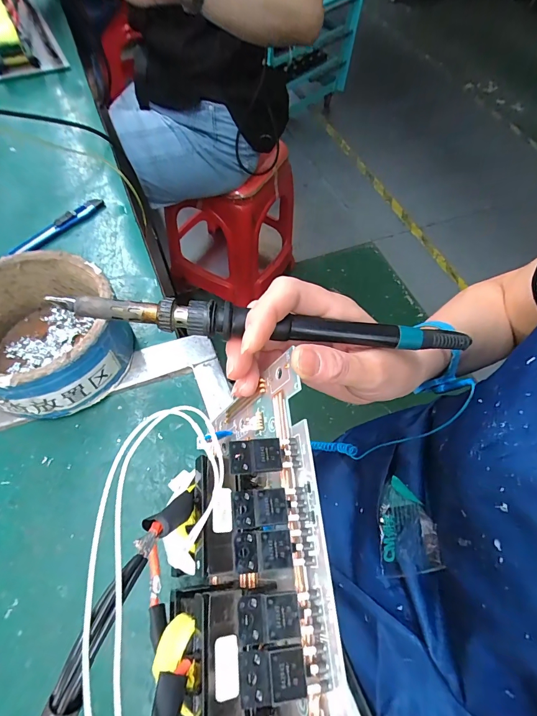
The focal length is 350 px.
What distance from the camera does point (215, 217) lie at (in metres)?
1.002

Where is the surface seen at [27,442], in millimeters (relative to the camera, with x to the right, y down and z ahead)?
(-189, 67, 275)

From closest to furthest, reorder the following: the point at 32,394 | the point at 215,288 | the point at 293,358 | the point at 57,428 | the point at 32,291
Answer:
the point at 293,358, the point at 32,394, the point at 57,428, the point at 32,291, the point at 215,288

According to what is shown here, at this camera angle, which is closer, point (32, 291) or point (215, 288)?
point (32, 291)

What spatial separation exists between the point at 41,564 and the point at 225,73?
771 mm

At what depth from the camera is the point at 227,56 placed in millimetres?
584

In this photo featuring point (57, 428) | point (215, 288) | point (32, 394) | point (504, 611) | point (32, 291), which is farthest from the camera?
point (215, 288)

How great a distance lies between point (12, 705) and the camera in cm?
20.6

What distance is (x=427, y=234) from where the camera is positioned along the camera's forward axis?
1.596 meters

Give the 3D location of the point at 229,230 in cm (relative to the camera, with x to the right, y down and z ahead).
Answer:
(-11.5, -37.7, 103.6)

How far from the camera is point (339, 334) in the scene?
0.665 feet

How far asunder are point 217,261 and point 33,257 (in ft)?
4.244

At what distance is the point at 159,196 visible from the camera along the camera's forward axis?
2.741 feet

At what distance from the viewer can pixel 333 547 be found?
0.377 metres

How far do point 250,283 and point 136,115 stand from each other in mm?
555

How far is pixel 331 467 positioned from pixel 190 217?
52.93 inches

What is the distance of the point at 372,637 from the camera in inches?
12.62

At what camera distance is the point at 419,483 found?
32.0cm

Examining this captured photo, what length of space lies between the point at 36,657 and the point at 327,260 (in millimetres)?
1435

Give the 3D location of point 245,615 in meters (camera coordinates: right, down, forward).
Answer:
(-0.009, 0.098, 0.134)

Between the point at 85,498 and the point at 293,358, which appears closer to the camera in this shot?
the point at 293,358

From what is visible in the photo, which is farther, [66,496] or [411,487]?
[411,487]

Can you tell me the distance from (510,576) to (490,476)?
5.4cm
